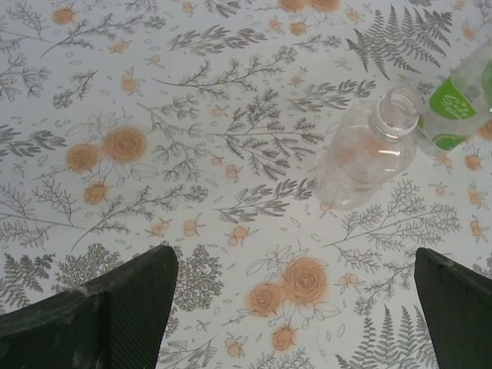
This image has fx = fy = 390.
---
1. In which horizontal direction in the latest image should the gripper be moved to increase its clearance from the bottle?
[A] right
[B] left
[B] left
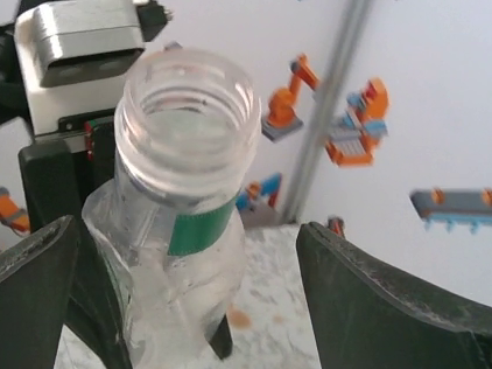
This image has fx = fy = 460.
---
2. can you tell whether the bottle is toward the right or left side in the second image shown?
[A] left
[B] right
[A] left
